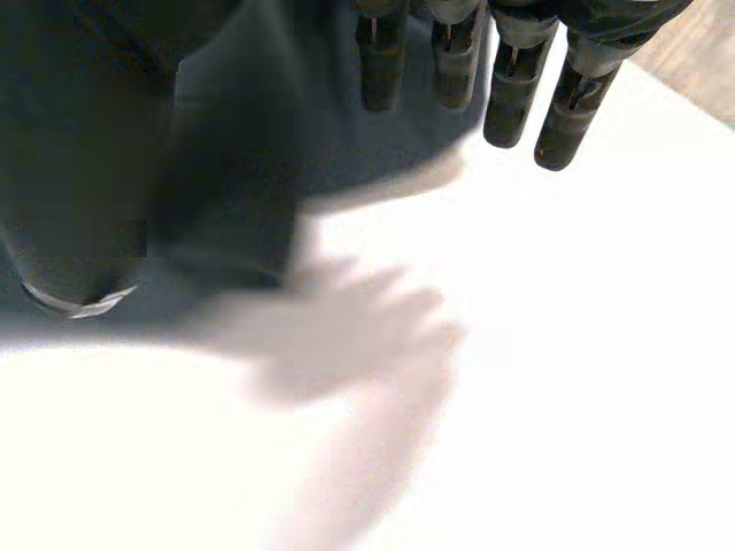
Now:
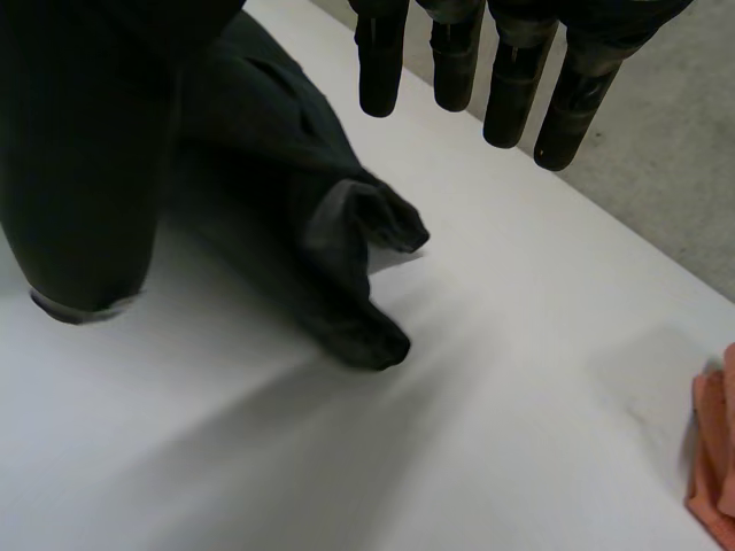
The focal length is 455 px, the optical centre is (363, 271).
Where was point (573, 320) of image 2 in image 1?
out of view
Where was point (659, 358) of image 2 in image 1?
out of view
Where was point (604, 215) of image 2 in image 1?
out of view
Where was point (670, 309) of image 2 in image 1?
out of view
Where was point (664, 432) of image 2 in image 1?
out of view
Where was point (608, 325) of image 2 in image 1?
out of view
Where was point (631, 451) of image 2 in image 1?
out of view
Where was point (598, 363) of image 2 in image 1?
out of view
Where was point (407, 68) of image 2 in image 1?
hidden
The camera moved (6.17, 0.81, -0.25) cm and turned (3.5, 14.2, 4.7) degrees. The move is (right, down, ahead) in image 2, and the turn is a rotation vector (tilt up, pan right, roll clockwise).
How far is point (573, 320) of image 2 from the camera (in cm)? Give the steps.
In image 1: out of view, so can't triangulate
Estimated depth ≈ 39.3 cm
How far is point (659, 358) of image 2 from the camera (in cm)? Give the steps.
In image 1: out of view, so can't triangulate
Estimated depth ≈ 40.5 cm
